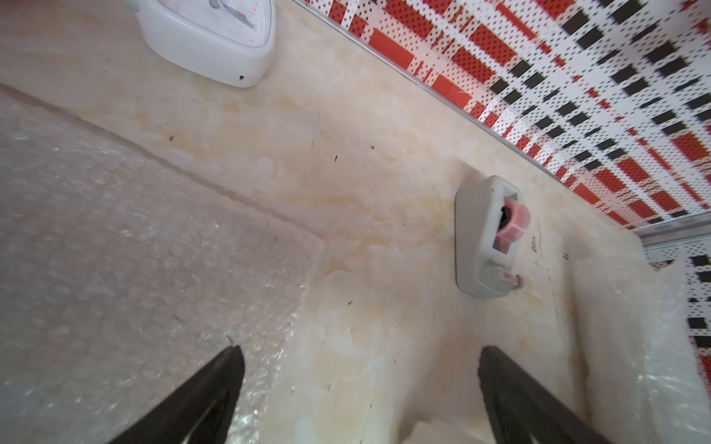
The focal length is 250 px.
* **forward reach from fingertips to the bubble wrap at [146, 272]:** 0.058 metres
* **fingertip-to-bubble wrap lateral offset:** left 0.128 metres
